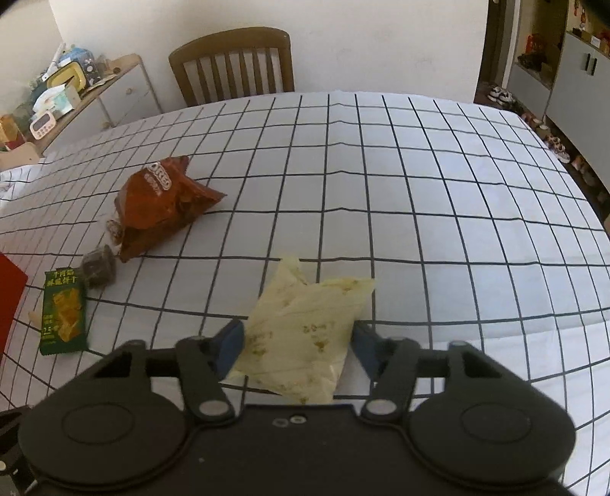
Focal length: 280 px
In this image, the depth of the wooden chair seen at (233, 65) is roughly 0.807 meters.
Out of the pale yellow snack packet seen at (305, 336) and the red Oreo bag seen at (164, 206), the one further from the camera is the red Oreo bag.
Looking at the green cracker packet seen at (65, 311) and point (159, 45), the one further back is point (159, 45).
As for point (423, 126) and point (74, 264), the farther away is point (423, 126).
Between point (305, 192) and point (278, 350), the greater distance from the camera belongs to point (305, 192).
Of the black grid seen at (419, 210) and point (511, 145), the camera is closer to the black grid seen at (419, 210).
